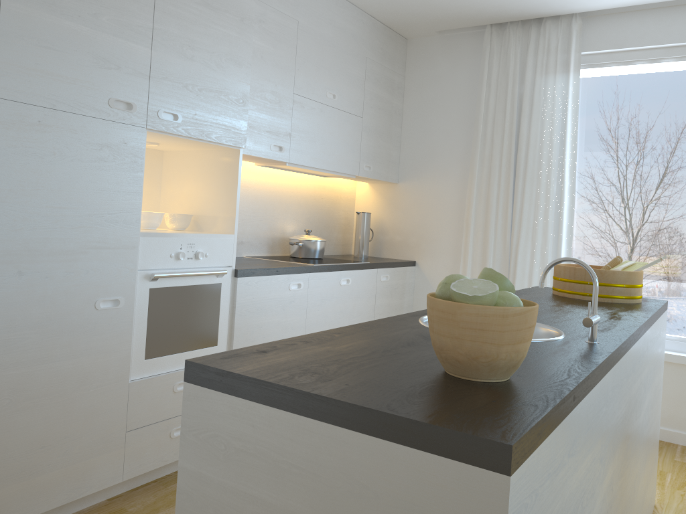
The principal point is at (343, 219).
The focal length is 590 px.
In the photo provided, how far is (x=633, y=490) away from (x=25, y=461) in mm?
2074

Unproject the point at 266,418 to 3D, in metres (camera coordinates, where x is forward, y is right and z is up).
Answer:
(0.97, -0.12, -0.33)

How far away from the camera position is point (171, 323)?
2.62m

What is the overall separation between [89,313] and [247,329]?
3.02 feet

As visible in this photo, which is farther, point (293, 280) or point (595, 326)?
point (293, 280)

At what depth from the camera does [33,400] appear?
209cm

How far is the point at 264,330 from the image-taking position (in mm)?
3121

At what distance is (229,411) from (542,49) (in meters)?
3.75

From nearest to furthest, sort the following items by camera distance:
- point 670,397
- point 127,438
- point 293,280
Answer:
1. point 127,438
2. point 293,280
3. point 670,397

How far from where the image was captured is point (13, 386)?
203 cm

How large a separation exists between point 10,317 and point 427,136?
3.29 meters

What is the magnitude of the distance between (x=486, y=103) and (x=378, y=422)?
3.75m

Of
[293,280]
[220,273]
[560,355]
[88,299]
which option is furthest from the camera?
[293,280]

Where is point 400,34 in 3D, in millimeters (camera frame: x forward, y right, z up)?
(4614, 446, 1442)

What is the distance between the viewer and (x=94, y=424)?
7.53ft

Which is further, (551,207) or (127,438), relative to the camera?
(551,207)

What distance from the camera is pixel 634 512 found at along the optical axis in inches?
79.9

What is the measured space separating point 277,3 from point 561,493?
301 centimetres

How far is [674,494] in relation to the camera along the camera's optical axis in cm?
288

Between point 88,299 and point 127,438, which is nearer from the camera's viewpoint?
point 88,299

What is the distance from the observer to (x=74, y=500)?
224 cm

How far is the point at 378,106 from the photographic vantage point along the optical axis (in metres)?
4.39

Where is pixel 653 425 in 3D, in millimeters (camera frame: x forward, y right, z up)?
(2467, 1292, -857)
